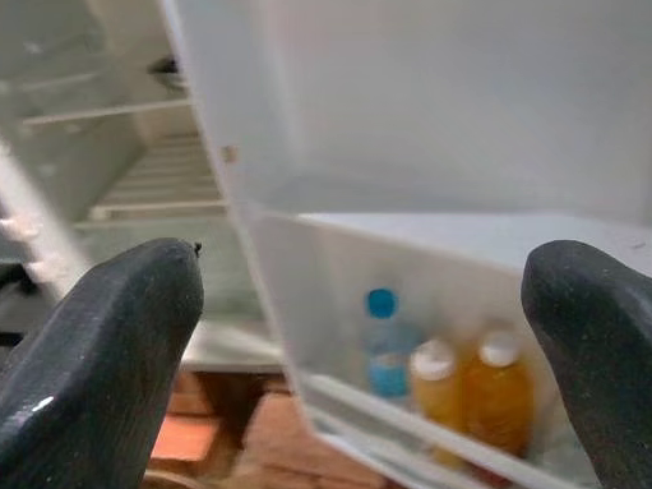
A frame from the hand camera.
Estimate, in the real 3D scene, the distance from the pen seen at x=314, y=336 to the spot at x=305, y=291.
No pen visible
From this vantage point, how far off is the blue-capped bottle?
About 20.8 inches
